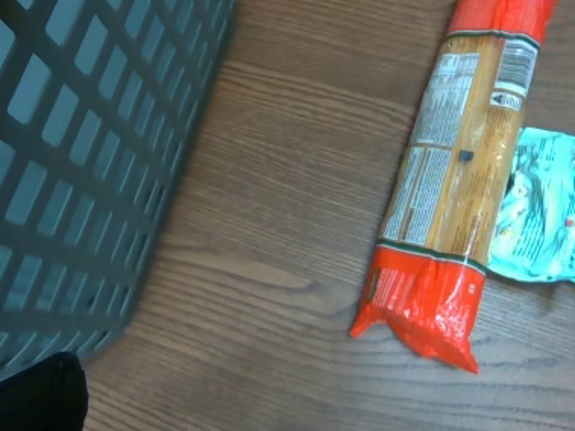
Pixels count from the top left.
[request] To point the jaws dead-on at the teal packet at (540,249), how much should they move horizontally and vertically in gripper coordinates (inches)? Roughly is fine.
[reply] 6 inches right and 4 inches down
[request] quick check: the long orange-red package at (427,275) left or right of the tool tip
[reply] Right
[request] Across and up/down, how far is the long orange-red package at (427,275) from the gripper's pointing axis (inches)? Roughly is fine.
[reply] 2 inches right and 4 inches down
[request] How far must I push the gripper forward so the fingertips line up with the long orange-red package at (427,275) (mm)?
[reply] 202 millimeters
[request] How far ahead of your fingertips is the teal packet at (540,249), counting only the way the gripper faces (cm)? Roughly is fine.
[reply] 22 centimeters
